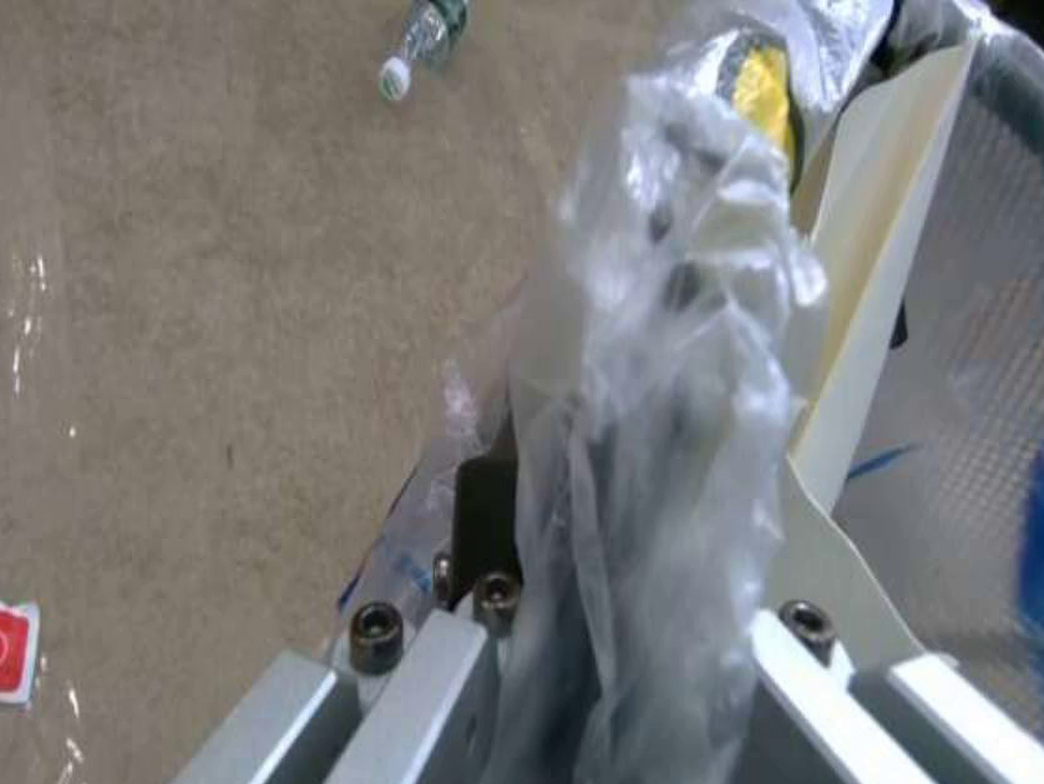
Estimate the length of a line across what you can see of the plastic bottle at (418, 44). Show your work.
Real span ≈ 5.5 cm
Edges: (403, 37), (446, 59)
Span in the image = √((446 - 403)² + (59 - 37)²) = 48 px
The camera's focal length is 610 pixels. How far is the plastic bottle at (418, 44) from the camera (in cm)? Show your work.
Distance from the camera = focal length × real span / span in the image = 610 × 5.5 / 48 = 69.9 cm
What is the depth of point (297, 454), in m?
0.512
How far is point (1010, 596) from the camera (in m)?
0.182
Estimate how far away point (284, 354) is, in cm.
54.1
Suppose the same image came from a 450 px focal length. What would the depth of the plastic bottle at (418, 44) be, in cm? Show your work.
Distance from the camera = focal length × real span / span in the image = 450 × 5.5 / 48 = 51.6 cm
